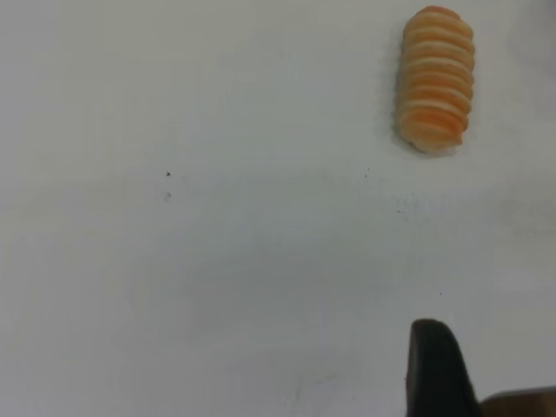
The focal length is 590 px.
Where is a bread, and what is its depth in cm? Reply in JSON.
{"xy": [437, 62], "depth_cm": 50.3}
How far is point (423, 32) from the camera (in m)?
0.523
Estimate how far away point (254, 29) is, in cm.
57.2
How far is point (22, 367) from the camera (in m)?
0.427
